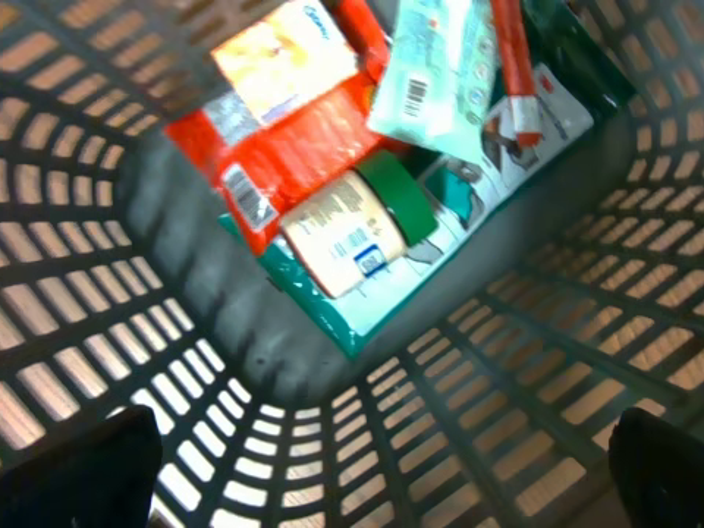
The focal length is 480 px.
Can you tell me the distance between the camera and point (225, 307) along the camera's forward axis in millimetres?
358

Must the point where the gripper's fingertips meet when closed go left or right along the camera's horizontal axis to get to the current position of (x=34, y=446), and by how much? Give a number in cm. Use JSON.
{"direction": "left", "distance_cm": 11.8}

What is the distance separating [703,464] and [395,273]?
0.282 m

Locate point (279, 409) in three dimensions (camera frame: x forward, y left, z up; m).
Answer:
(0.346, 0.052, -0.105)

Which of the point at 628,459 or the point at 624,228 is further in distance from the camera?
the point at 624,228

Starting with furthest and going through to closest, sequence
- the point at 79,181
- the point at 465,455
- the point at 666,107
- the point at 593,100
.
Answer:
1. the point at 593,100
2. the point at 666,107
3. the point at 79,181
4. the point at 465,455

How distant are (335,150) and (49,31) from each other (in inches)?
6.38

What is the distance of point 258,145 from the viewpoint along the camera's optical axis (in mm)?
315

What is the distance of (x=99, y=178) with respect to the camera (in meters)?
0.317

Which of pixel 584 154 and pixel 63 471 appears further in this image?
pixel 584 154

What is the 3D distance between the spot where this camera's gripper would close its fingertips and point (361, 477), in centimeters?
17.2

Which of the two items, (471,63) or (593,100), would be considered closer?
(471,63)

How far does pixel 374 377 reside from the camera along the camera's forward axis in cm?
34.1

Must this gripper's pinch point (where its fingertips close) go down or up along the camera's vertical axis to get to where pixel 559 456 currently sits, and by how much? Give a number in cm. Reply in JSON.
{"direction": "down", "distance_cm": 3.9}

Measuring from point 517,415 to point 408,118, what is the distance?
199mm

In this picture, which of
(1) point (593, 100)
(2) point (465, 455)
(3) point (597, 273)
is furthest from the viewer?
(1) point (593, 100)

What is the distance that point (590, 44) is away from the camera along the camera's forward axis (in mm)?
342

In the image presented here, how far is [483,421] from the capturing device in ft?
0.734

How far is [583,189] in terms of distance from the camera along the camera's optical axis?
36.0 cm

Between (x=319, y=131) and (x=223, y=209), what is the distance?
9.3 centimetres

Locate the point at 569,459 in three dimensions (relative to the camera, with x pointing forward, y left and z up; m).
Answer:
(0.171, -0.081, -0.073)

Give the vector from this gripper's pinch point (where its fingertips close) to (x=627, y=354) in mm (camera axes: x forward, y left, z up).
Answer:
(103, -114, -5)

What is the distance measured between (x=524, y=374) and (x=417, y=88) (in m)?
0.194

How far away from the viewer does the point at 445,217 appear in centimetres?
34.5

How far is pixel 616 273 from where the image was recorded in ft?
0.854

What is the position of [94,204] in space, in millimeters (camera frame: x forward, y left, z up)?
(311, 163, 38)

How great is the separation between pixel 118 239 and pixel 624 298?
30.6 centimetres
